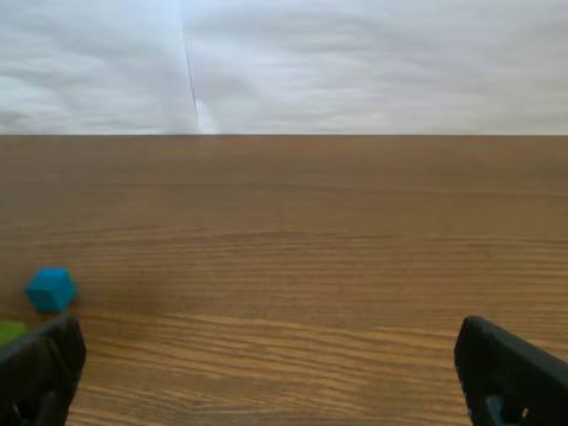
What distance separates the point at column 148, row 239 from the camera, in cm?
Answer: 41.7 cm from the camera.
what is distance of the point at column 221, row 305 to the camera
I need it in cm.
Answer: It's about 33.5 cm away.
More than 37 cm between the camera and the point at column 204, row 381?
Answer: No
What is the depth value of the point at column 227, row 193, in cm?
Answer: Approximately 49.2 cm.
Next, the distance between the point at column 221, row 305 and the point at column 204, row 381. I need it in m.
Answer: approx 0.073 m
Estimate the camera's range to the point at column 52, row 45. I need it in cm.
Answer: Depth: 59.7 cm.
